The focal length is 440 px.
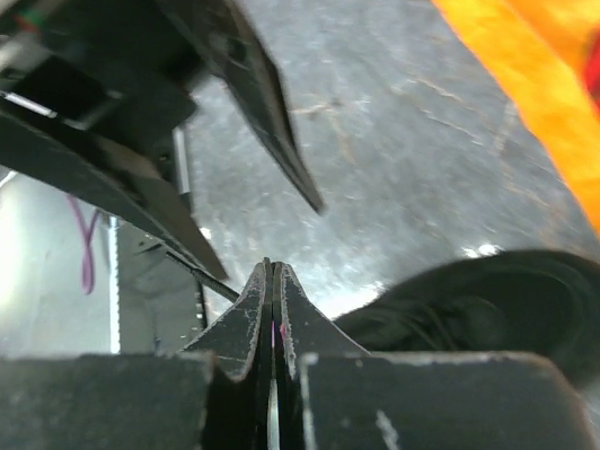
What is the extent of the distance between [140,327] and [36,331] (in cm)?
19.8

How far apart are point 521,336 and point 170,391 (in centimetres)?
24.4

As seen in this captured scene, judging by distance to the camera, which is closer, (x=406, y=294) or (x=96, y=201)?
(x=96, y=201)

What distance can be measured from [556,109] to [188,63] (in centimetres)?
25.4

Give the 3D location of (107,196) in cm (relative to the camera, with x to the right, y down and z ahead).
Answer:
(-7.7, -1.1, 17.4)

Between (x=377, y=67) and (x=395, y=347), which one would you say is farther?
(x=377, y=67)

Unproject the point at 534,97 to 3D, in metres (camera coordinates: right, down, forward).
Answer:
(0.171, -0.093, 0.325)

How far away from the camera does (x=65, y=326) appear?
21.03 inches

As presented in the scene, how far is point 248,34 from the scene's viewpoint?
15.7 centimetres

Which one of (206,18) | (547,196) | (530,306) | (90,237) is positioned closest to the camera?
(206,18)

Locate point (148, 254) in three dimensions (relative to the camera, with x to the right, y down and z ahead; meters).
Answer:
(-0.173, 0.033, 0.496)

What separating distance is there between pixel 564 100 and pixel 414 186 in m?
0.118

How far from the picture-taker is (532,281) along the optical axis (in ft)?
0.816

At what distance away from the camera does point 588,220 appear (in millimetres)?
297

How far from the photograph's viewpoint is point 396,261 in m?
0.354

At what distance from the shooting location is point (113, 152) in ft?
0.601

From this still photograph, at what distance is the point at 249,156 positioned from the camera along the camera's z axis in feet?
1.528

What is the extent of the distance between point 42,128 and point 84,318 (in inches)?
17.16

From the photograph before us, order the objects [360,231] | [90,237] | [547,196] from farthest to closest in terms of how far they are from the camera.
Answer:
[90,237] → [360,231] → [547,196]

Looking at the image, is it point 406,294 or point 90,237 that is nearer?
point 406,294

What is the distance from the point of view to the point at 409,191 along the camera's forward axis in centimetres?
36.5

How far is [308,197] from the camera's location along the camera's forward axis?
0.196m

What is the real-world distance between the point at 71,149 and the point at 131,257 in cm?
37.5
